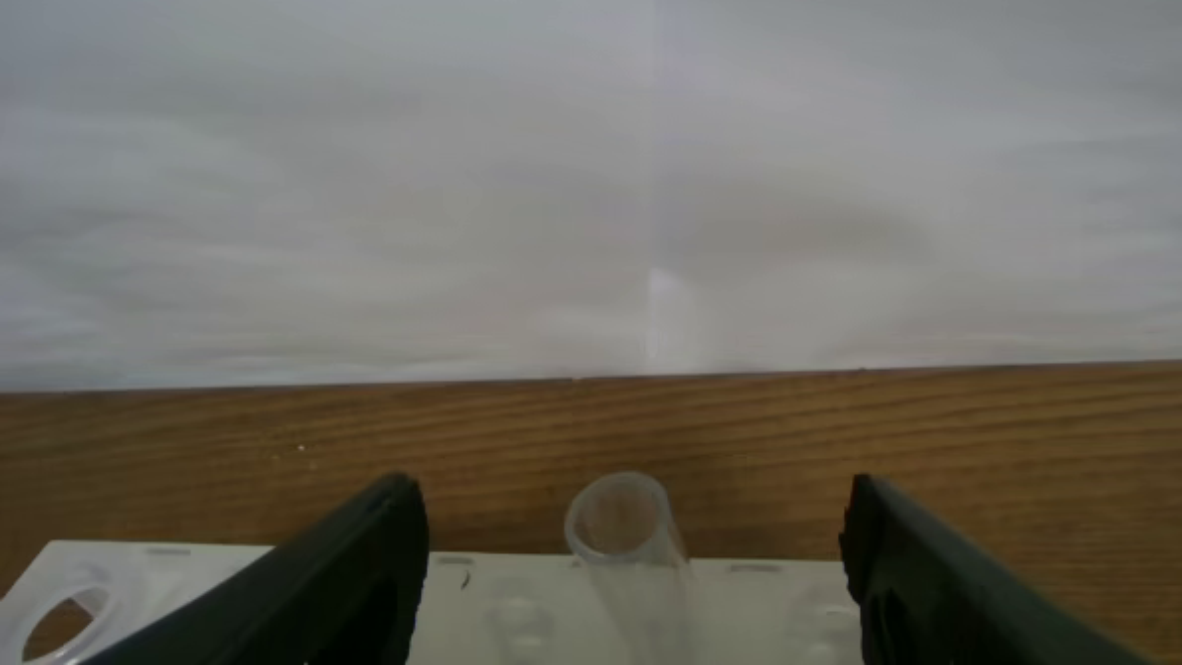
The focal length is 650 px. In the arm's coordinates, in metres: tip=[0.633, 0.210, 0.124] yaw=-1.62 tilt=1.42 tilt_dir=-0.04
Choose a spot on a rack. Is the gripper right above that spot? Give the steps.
Rack: at (120, 596)
Going straight down, the gripper lands at: (640, 636)
Error right in the picture ≈ -0.108 m
Error up in the picture ≈ 0.008 m
Picture right, in the arm's axes = (cos(yaw), sin(yaw)) = (cos(-1.62), sin(-1.62)) = (-0.049, -0.999)
Picture up, in the arm's axes = (-sin(yaw), cos(yaw)) = (0.999, -0.049)
Move = error right × picture right + error up × picture up = -0.108 × (-0.049, -0.999) + 0.008 × (0.999, -0.049) = (0.013, 0.107) m
New position = tip + move = (0.633, 0.210) + (0.013, 0.107) = (0.646, 0.317) m
Distance to move = √(0.013² + 0.107²) = 0.108 m
Lined up (within 0.02 m)? 0.108 ≥ 0.02, so no
